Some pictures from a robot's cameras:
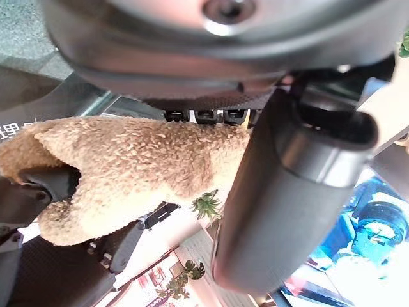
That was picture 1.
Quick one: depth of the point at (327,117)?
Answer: about 5.2 cm
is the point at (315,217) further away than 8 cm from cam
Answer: no
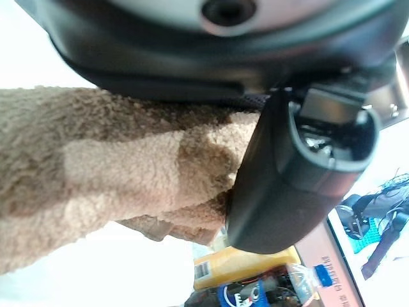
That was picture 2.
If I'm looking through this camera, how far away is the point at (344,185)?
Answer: about 5.3 cm
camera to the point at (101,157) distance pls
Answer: about 6.5 cm
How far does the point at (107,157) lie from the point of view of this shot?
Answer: about 6.5 cm
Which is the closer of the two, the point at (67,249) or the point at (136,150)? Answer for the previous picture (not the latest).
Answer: the point at (136,150)
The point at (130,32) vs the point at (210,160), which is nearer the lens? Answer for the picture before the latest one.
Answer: the point at (130,32)
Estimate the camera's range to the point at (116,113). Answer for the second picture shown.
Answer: about 6.7 cm
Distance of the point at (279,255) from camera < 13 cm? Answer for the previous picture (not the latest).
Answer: yes
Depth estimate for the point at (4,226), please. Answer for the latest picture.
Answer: about 5.3 cm
